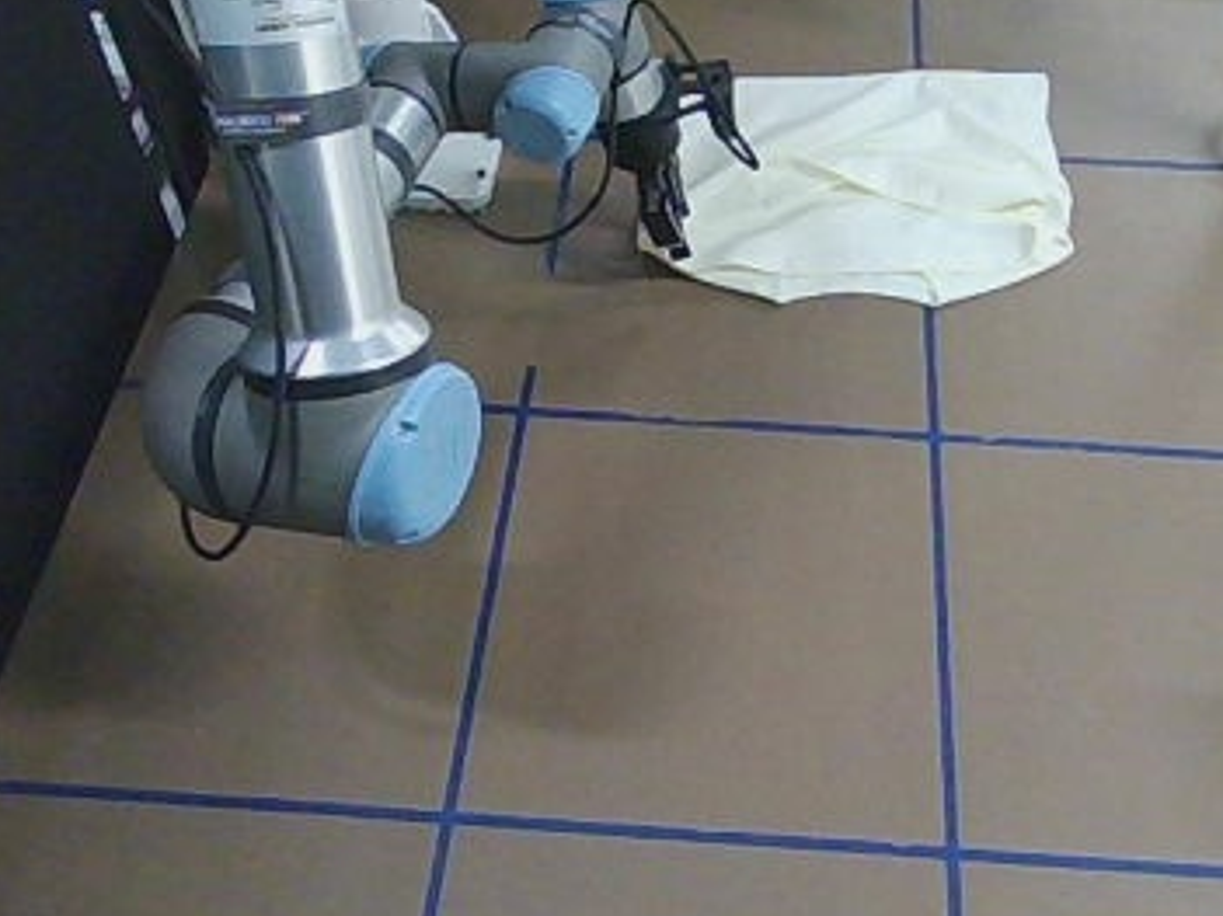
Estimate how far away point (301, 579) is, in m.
1.149
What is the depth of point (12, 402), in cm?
114.9
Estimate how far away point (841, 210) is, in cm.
140.2
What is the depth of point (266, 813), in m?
1.024
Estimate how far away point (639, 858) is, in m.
1.004
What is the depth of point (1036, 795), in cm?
103.4
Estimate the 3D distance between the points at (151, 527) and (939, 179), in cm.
87.7
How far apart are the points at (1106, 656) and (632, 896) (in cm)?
45.1
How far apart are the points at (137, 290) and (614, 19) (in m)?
0.634
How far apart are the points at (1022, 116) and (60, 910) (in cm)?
122.9
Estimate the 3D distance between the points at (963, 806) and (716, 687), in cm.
22.2
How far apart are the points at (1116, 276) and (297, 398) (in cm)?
92.7
